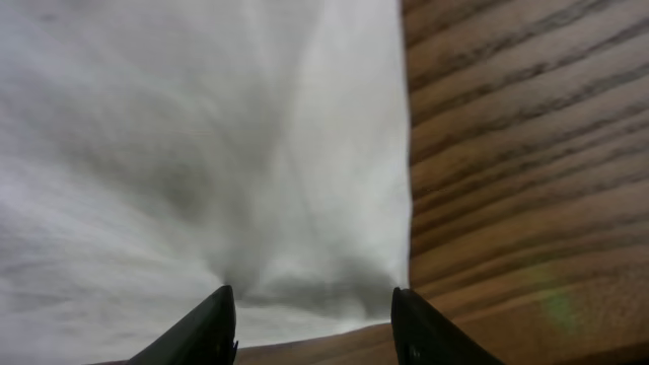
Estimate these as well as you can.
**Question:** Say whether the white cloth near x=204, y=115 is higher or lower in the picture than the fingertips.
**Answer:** higher

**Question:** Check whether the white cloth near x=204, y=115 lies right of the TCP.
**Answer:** no

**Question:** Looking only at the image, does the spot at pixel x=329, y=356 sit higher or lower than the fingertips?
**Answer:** lower

